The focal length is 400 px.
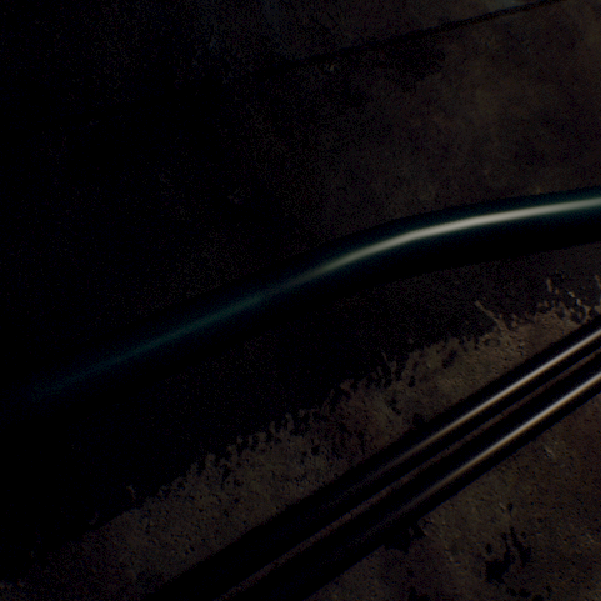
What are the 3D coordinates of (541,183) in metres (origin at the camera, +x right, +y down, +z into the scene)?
(0.81, -0.40, 1.30)

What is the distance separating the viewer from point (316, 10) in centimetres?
118

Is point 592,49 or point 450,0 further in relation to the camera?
point 592,49

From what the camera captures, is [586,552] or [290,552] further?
[586,552]

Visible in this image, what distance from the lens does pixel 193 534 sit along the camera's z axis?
2.96 feet

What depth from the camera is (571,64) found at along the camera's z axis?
1431 mm

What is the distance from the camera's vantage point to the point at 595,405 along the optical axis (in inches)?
45.0

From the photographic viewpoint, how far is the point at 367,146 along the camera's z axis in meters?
1.19

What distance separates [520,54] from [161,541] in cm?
185

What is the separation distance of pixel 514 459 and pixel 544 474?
92 millimetres

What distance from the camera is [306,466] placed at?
3.20 ft

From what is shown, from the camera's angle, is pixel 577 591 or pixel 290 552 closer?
pixel 290 552

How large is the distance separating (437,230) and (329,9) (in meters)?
0.79

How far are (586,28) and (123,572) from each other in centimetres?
228

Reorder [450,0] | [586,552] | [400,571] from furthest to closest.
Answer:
[450,0] > [586,552] > [400,571]

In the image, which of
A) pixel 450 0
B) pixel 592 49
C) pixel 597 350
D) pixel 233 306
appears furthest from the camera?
pixel 592 49

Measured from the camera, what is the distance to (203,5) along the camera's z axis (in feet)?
3.57

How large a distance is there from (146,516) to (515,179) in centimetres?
141

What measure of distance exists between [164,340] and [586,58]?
1813 mm

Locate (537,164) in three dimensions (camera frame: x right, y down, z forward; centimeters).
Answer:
(81, -47, 131)

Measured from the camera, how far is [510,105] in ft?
4.38

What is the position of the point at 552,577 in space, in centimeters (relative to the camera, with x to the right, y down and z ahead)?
(63, 69, 101)

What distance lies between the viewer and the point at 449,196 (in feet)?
4.00
